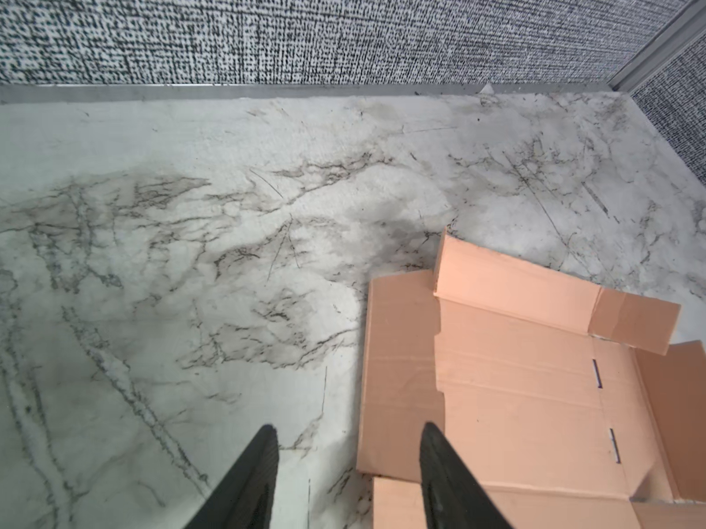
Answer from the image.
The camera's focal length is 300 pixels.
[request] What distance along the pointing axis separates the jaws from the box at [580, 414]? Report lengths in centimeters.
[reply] About 8 cm
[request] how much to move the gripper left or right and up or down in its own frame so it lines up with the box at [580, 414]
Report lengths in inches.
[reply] 6 in to the right / 3 in down
